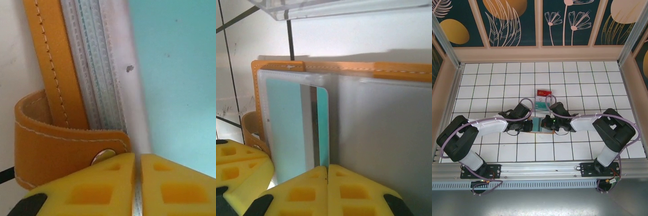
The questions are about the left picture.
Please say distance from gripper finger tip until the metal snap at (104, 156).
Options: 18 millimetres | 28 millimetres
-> 18 millimetres
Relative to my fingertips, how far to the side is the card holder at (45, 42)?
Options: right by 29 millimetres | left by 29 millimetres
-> left by 29 millimetres
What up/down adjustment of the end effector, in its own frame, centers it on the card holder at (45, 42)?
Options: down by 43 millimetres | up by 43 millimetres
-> up by 43 millimetres
